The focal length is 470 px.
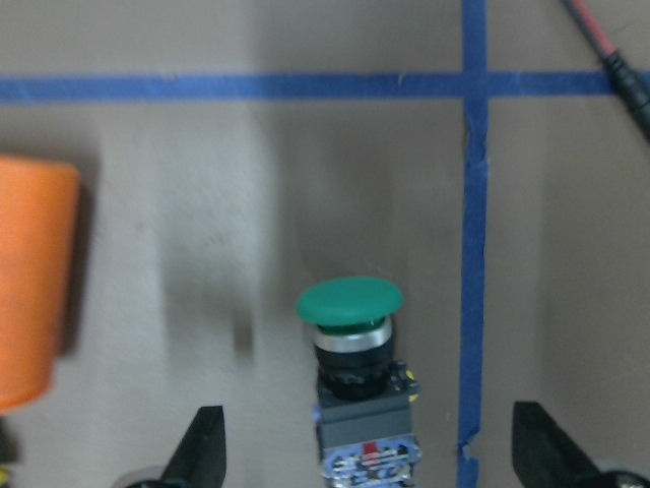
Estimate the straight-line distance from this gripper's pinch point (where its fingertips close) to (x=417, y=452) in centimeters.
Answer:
3.2

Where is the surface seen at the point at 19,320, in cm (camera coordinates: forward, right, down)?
(14.4, -9.4, 2.3)

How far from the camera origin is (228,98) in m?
0.18

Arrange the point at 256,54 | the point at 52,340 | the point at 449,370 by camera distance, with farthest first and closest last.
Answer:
the point at 449,370 > the point at 256,54 > the point at 52,340

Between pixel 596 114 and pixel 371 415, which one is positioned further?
pixel 596 114

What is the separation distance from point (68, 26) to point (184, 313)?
11.4 centimetres

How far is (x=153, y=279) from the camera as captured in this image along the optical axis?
184 mm

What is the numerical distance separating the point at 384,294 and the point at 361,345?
20 mm

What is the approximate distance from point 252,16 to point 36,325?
131 mm

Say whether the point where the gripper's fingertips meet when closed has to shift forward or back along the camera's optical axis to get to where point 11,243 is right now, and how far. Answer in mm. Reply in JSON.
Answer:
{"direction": "back", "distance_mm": 21}

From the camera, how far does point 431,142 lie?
18.9 cm

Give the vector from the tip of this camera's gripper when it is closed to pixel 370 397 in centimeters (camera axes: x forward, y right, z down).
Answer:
(1.0, 0.3, -0.3)

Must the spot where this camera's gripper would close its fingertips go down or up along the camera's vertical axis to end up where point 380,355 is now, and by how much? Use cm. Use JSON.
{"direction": "up", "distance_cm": 1.9}

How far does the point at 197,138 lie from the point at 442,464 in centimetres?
17.1

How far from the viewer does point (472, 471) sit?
20.8 cm

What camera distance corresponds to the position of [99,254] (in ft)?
0.59

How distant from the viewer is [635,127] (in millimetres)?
196

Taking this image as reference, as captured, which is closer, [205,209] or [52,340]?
[52,340]

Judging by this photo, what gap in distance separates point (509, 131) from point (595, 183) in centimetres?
4.4

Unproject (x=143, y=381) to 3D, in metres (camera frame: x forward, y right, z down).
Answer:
(0.188, -0.073, 0.054)

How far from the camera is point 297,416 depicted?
19.7cm

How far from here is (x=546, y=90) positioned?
19.1cm

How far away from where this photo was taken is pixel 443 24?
18.4 cm

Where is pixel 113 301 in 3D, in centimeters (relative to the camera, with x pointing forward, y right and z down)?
(18.3, -8.3, 2.2)

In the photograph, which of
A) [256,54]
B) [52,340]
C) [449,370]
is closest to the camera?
[52,340]

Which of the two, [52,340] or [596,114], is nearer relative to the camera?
[52,340]
